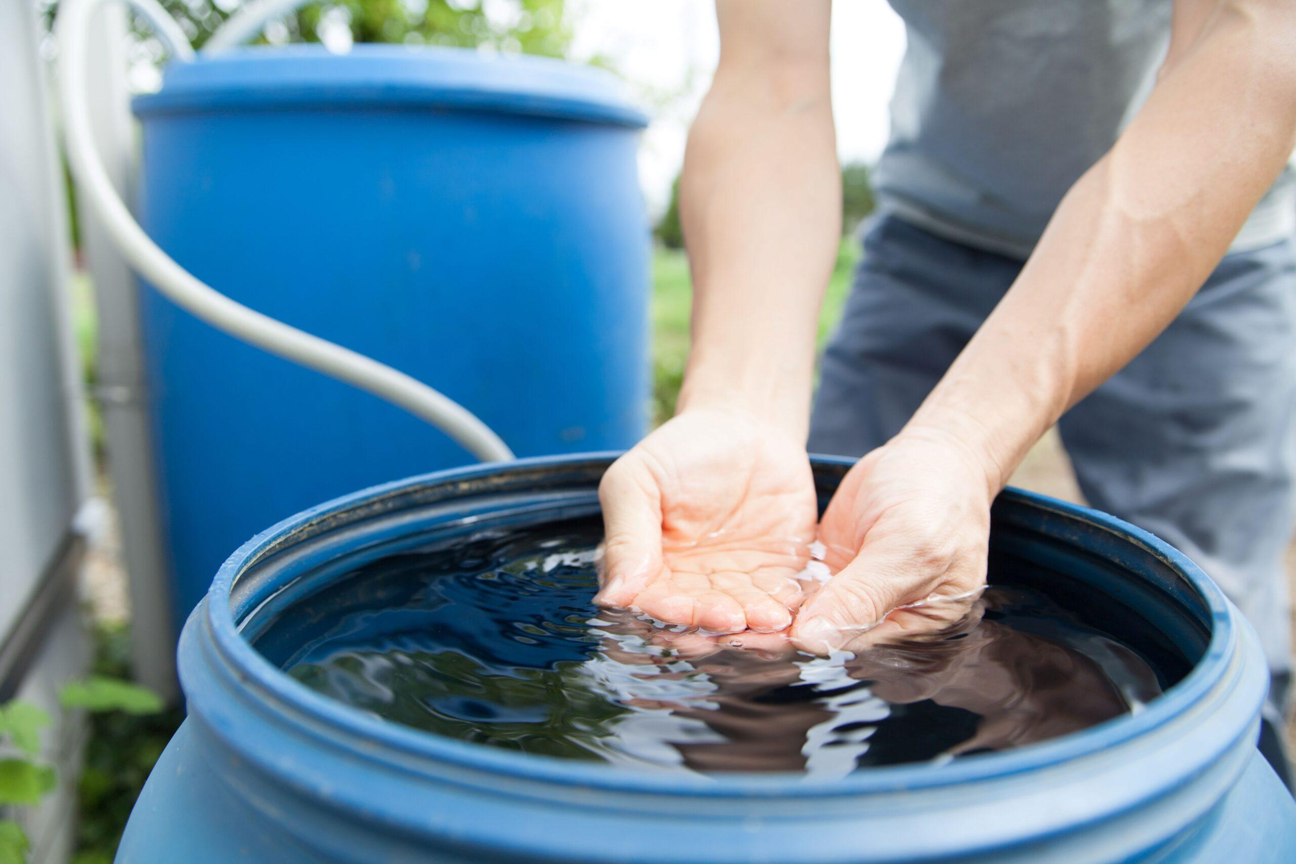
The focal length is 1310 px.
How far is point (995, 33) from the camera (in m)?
1.392
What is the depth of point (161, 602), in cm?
178.8
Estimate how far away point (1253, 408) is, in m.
1.493
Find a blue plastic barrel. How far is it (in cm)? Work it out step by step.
Pixel: (384, 272)
Edges: (151, 401), (644, 121)
Span in pixels = √((644 - 151)² + (401 - 121)²) = 567 px
Actual span ≈ 66.1 cm
Depth = focal length · actual span / span in pixels = 1310 · 66.1 / 567 = 152.7 cm
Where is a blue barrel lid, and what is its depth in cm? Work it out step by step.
Pixel: (390, 80)
Edges: (142, 96), (623, 88)
Span in pixels = √((623 - 142)² + (96 - 88)²) = 481 px
Actual span ≈ 54.1 cm
Depth = focal length · actual span / span in pixels = 1310 · 54.1 / 481 = 147.3 cm
